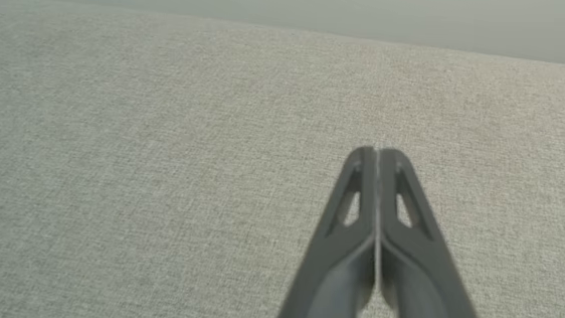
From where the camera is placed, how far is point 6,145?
0.336 metres

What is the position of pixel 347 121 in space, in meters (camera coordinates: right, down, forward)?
(0.045, -0.026, 0.343)

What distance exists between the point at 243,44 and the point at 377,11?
0.978 ft

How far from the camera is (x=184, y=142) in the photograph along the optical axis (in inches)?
13.01

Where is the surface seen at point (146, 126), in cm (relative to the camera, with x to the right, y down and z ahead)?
(-8.8, -2.2, 34.3)

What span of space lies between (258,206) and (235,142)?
5.8cm

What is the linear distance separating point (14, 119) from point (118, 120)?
0.225 feet

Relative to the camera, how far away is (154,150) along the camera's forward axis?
0.326 m

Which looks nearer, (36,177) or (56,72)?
(36,177)

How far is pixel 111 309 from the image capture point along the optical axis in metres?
0.251

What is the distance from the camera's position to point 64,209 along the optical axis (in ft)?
0.965

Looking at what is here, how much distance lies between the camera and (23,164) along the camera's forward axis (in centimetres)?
32.2

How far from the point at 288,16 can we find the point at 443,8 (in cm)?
22.4

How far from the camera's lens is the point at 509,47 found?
63.6cm

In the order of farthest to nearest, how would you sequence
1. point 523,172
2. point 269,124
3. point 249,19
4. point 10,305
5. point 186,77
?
point 249,19 > point 186,77 > point 269,124 > point 523,172 > point 10,305

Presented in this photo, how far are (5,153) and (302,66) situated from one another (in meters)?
0.209

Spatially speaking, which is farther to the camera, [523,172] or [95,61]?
[95,61]

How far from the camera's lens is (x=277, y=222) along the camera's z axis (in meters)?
0.278

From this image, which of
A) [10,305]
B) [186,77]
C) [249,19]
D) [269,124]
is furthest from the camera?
[249,19]

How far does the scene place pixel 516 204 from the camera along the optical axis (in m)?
0.280

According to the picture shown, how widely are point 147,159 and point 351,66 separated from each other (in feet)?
0.583

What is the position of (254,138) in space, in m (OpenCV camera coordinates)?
(-0.017, -0.014, 0.331)

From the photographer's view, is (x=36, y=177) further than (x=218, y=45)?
No
